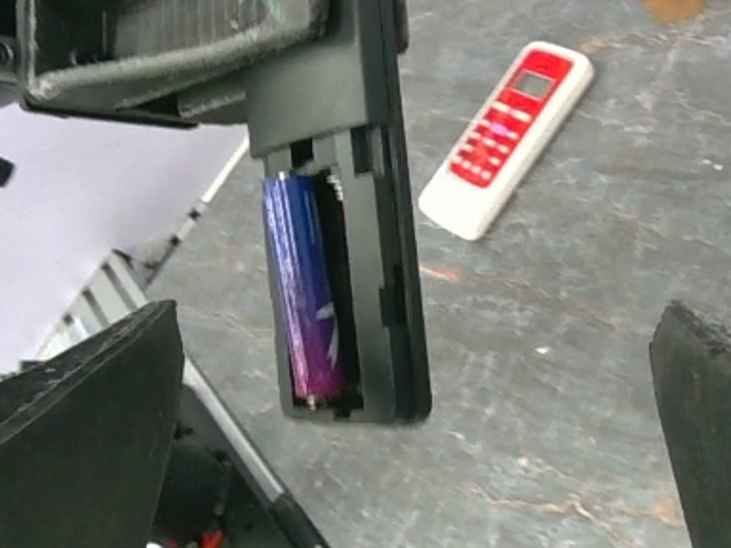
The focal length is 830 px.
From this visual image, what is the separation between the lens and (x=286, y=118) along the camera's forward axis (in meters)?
0.163

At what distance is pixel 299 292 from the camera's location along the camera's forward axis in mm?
161

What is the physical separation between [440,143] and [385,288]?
418 mm

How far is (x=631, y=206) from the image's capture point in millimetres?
434

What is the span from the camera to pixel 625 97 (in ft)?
1.531

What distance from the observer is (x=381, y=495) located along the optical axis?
1.533 ft

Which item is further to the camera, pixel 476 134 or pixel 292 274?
pixel 476 134

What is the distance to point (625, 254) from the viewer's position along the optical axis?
0.425 m

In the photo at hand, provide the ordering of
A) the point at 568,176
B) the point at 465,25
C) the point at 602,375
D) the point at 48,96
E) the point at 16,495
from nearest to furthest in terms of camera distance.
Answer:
1. the point at 16,495
2. the point at 48,96
3. the point at 602,375
4. the point at 568,176
5. the point at 465,25

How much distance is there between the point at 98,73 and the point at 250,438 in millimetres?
409

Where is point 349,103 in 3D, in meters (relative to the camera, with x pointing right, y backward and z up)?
(-0.003, -0.151, 0.032)

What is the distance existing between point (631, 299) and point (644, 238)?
0.035 m

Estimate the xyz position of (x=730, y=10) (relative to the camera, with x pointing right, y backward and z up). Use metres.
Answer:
(0.207, -0.443, 0.149)

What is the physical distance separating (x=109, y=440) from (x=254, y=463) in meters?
0.441

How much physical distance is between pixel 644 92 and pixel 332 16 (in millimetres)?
355

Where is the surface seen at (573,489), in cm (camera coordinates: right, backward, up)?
(10.0, -39.3, -10.3)

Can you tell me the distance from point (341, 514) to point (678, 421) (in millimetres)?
372

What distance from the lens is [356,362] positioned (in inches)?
6.31

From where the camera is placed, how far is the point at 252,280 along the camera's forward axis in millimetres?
628

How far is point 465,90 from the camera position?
560mm

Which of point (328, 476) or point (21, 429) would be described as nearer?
point (21, 429)

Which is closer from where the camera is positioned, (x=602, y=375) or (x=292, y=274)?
(x=292, y=274)

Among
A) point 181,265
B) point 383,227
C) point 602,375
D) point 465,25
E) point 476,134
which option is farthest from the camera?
point 181,265
